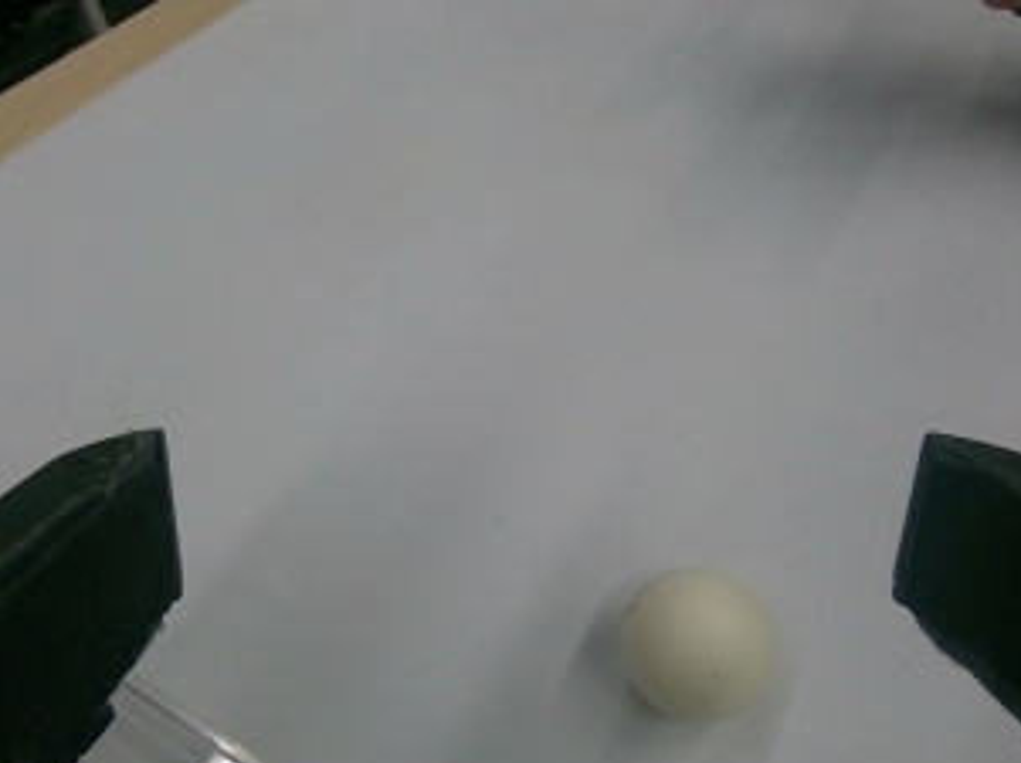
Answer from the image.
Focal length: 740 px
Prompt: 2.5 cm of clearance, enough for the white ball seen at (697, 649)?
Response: no

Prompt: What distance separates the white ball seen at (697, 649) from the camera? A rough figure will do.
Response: 18 cm

